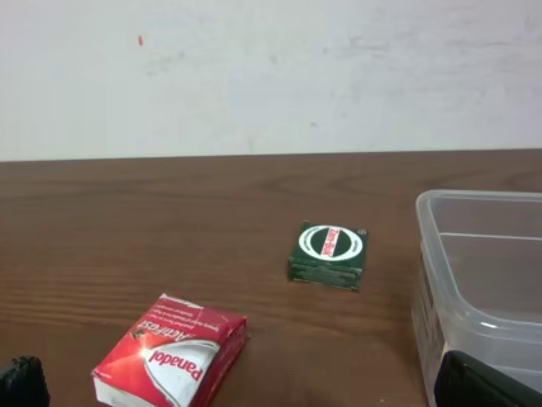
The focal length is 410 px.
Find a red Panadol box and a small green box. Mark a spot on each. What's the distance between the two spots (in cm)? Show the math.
Red Panadol box: at (158, 375), depth ≈ 25.2 cm
Small green box: at (327, 255), depth ≈ 35.5 cm
Difference in the image plane ≈ 14.4 cm
Depth difference = 35.5 − 25.2 = 10.3 cm
Total distance = √(difference in the image plane² + depth difference²) = √(14.4² + 10.3²) = 17.7 cm
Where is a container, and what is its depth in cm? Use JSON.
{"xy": [524, 249], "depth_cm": 30.3}
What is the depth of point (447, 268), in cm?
23.1
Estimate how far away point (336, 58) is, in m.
0.53
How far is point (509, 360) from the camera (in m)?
0.20
